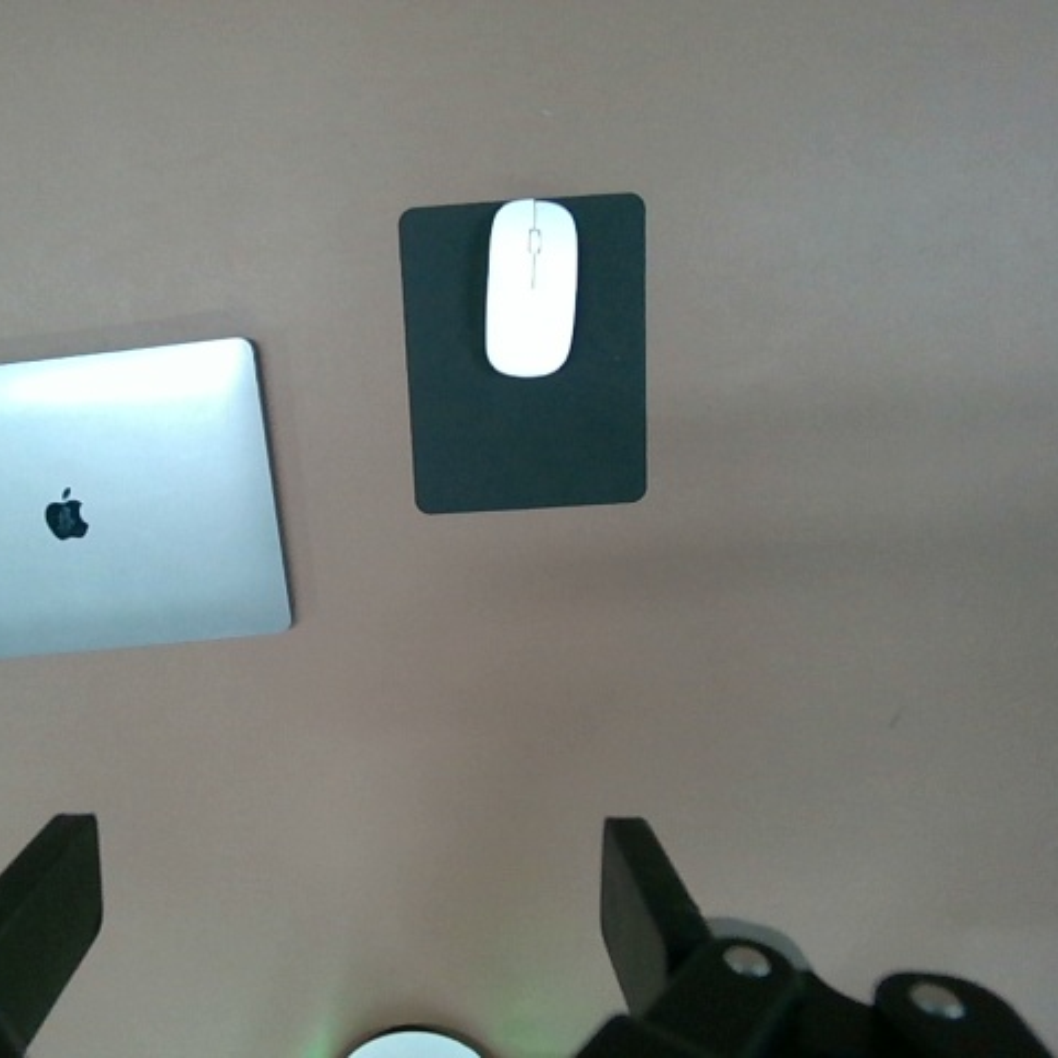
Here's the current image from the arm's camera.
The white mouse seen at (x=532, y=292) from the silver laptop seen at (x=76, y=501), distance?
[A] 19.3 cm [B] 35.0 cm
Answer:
B
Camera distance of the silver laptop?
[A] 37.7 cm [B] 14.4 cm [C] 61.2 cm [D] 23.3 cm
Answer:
C
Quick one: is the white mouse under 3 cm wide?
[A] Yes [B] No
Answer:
B
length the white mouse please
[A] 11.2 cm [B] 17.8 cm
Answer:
A
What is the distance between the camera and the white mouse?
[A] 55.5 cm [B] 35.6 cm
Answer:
A
